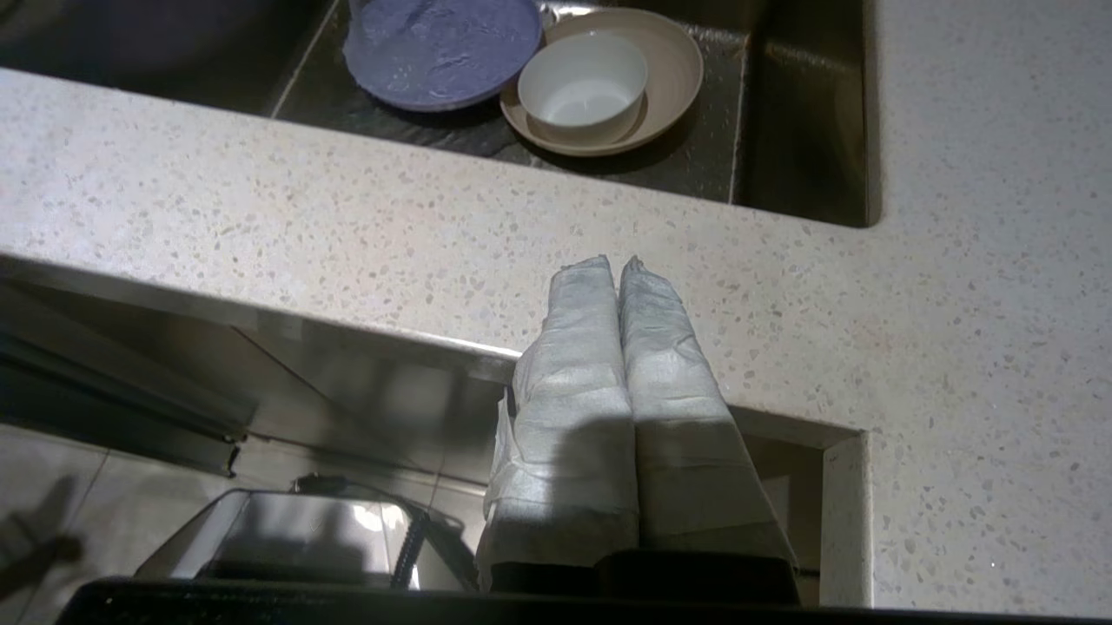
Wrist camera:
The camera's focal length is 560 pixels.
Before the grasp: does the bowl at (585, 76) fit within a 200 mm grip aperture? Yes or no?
yes

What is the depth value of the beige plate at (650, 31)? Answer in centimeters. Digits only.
56.0

